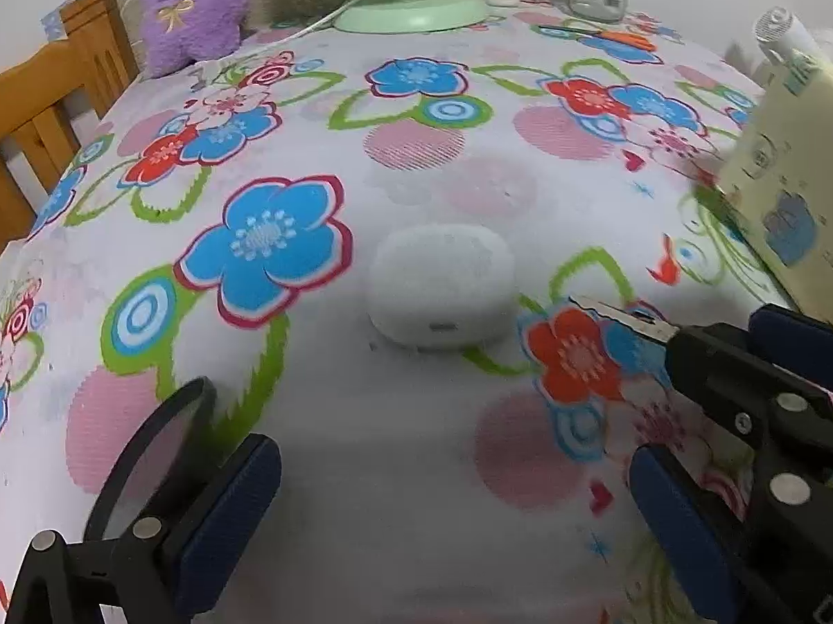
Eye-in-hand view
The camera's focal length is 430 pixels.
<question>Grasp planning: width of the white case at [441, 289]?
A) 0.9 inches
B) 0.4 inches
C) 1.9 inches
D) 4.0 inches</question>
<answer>C</answer>
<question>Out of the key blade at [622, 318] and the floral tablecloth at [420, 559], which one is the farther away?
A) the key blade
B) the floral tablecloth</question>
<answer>A</answer>
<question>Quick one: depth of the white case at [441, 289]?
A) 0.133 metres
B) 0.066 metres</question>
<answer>A</answer>
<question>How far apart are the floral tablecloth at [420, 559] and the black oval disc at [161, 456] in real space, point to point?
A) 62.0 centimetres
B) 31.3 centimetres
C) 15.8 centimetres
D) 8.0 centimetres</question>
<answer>D</answer>
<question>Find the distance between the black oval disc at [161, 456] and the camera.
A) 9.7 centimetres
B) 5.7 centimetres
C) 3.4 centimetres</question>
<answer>A</answer>
